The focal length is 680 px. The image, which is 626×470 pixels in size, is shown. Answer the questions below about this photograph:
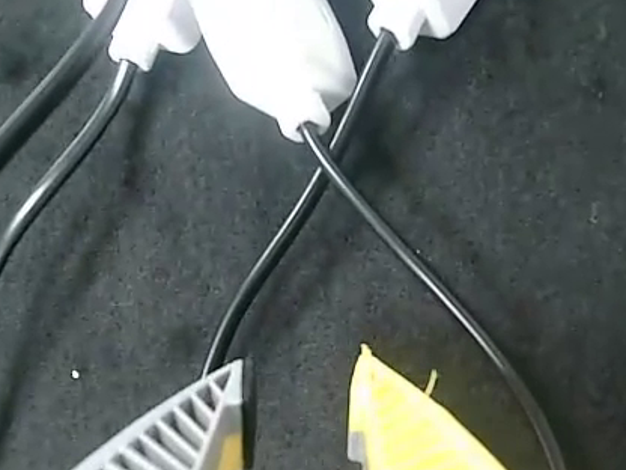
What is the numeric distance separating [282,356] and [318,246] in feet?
0.088

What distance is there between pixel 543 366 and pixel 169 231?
0.306ft

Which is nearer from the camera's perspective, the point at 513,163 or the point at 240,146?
the point at 513,163

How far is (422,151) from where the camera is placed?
157mm

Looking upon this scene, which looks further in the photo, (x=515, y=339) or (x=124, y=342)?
(x=124, y=342)

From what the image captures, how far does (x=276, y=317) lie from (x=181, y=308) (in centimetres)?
2.5

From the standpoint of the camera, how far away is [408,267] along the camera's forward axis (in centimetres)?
14.5

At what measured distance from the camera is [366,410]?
114mm

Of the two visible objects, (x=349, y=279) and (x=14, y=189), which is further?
(x=14, y=189)

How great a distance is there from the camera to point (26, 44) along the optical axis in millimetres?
203

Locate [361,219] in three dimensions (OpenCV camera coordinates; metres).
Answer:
(0.011, -0.004, 0.157)

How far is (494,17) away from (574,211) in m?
0.049

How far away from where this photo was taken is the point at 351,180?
0.526 ft

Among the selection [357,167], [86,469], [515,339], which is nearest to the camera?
[86,469]

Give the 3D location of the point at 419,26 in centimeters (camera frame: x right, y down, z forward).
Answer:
(2.2, -4.4, 14.8)

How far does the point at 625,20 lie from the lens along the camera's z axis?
0.495ft

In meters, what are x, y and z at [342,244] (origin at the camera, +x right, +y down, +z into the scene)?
(0.007, 0.002, 0.157)

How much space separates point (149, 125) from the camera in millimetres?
182

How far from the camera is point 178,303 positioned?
166 millimetres

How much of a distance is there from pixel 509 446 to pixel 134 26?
0.425ft

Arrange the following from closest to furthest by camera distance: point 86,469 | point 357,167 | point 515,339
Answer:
point 86,469 → point 515,339 → point 357,167

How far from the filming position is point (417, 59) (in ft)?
0.533

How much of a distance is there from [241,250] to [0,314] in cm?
7.2
